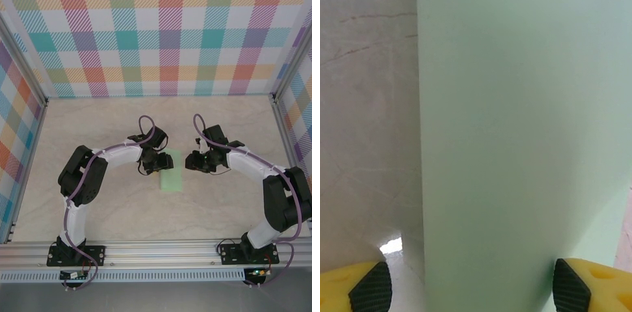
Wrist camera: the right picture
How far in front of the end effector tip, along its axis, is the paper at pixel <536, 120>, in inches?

0.8 inches in the pointing direction.

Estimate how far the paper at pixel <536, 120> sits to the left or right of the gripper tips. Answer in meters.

0.020 meters to the right.

